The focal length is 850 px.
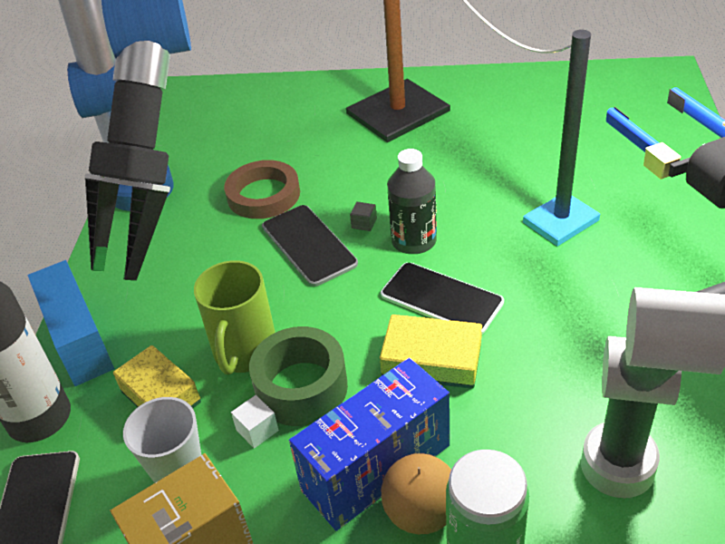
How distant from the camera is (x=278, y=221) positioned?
120.6 centimetres

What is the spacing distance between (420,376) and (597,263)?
1.177 ft

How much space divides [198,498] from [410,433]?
23.0cm

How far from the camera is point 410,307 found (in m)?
1.070

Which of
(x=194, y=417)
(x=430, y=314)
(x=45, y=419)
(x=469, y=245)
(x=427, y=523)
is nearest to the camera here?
(x=427, y=523)

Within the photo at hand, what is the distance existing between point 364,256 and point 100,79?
423 mm

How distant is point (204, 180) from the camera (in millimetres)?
1302

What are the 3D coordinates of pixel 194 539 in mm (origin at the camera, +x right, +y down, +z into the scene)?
(-140, 222, 707)

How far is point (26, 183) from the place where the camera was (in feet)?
7.732

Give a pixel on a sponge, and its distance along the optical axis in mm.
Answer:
(434, 348), 978 mm

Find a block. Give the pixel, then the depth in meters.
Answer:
(70, 323), 1.006 meters

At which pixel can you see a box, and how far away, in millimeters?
[370, 441], 824 millimeters

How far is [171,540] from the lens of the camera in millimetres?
695

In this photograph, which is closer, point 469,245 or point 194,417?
point 194,417

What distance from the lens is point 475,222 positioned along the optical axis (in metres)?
1.184

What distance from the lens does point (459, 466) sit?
0.731 m

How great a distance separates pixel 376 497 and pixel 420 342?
0.635 feet

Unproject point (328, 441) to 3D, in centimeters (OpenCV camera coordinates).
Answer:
(-3.3, 16.5, 82.8)

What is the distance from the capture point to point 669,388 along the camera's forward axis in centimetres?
74.7

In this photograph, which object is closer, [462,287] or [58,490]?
[58,490]
